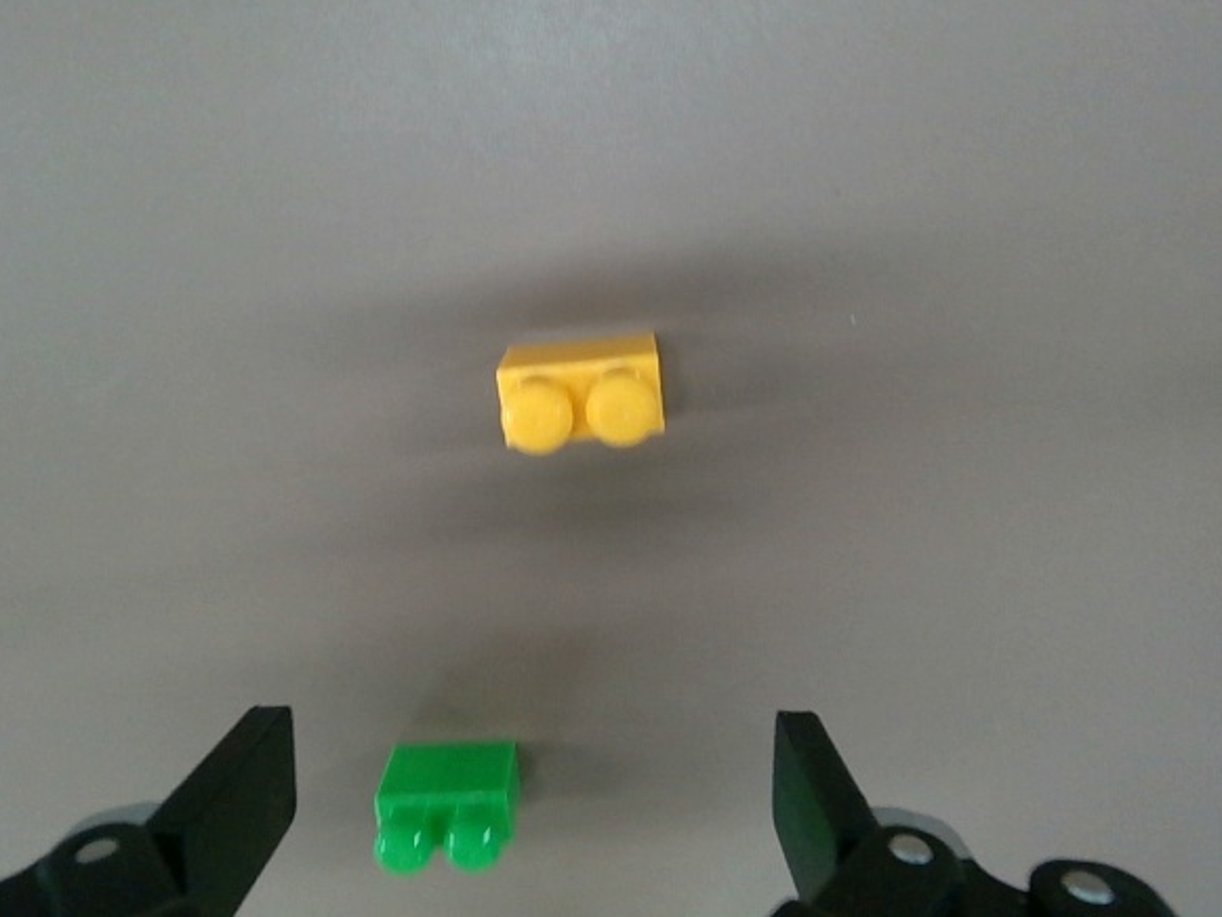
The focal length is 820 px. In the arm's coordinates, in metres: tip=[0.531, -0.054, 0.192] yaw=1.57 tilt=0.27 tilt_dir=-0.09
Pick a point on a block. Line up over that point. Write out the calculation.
Block: at (594, 390)
Spot straight below the gripper: (570, 442)
Gap right in the image ≈ 0.009 m
Gap up in the image ≈ 0.021 m
Image right, in the arm's axes = (cos(yaw), sin(yaw)) = (cos(1.57), sin(1.57)) = (0.001, 1.000)
Image up, in the arm's axes = (-sin(yaw), cos(yaw)) = (-1.000, 0.001)
Move = gap right · image right + gap up · image up = 0.009 · (0.001, 1.000) + 0.021 · (-1.000, 0.001) = (-0.021, 0.009) m
Target = tip + move = (0.531, -0.054) + (-0.021, 0.009) = (0.510, -0.045) m
Length of the move = √((-0.021)² + 0.009²) = 0.023 m
Lined up to begin with (within 0.02 m)? 0.023 ≥ 0.02, so no
